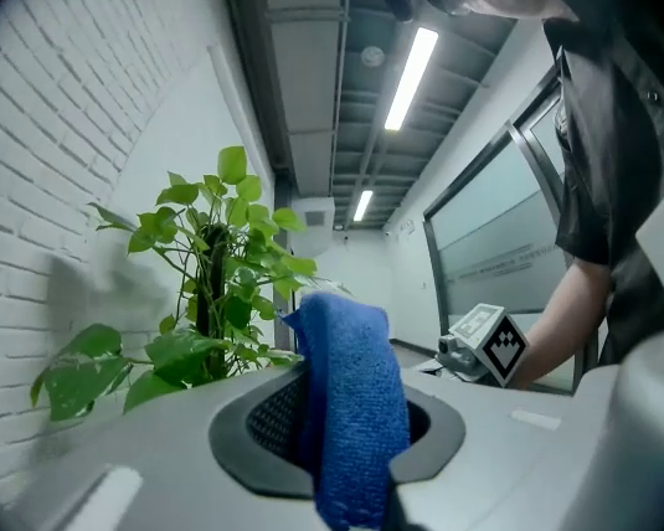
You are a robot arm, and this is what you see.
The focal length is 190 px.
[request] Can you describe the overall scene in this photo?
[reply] This is a wide-angle indoor view of a corridor-like space with a white brick wall on one side and a dark-framed glass panel on the other. A leafy green plant, a blue item held by a dark gripper, and a person in dark clothing are in view. Long strip lights hang under a grey ceiling.
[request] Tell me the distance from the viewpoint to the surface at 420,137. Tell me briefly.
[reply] Roughly 2.4m.
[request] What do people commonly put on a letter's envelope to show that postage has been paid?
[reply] A stamp
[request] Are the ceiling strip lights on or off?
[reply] On
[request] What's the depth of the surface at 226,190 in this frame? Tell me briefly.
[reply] Depth: 0.6m.
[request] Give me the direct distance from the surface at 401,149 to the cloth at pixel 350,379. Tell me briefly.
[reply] My estimate is 3.4m.
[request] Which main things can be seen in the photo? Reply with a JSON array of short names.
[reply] ["blue cloth", "dark gripper", "green plant", "white brick wall", "ceiling lights", "glass panel", "person in dark clothing", "cube with black-and-white markers"]
